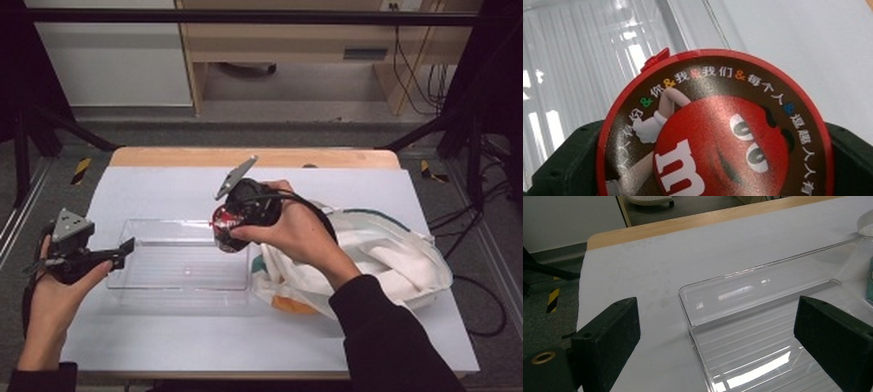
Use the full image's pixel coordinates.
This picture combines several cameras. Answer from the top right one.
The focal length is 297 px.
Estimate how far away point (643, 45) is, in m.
0.298
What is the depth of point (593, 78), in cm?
27.9
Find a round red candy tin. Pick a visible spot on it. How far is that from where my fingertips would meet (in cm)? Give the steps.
Where the fingertips would meet: at (706, 136), depth: about 11.2 cm
Round red candy tin: at (712, 163), depth: about 8.0 cm
Ahead = object depth - fingertip depth = 8.0 - 11.2 = -3.2 cm
Right of the fingertips: about -0.1 cm
Down from the fingertips: about 0.6 cm
Straight-line distance = sqrt(ahead^2 + right^2 + down^2) = sqrt((-3.2)^2 + (-0.1)^2 + 0.6^2) = 3.3 cm
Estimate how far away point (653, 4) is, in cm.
31.6
